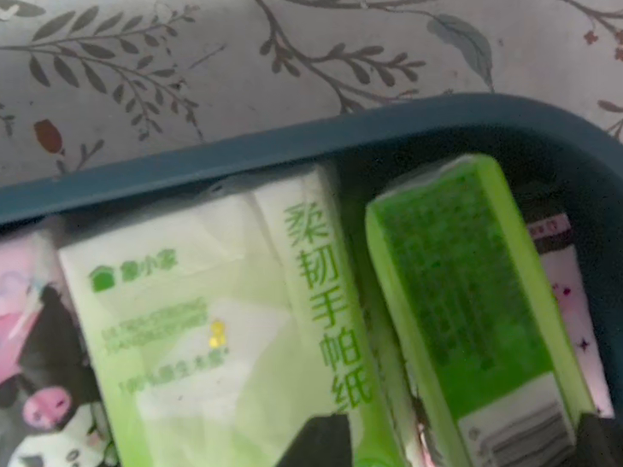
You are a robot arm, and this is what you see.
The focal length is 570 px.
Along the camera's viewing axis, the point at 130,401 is 13.0 cm out.
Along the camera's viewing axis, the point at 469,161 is 10.2 cm out.
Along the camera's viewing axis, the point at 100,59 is 18.3 cm out.
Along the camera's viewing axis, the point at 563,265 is 14.2 cm out.
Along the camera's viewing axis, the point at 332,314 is 12.2 cm out.
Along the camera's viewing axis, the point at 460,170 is 10.2 cm out.
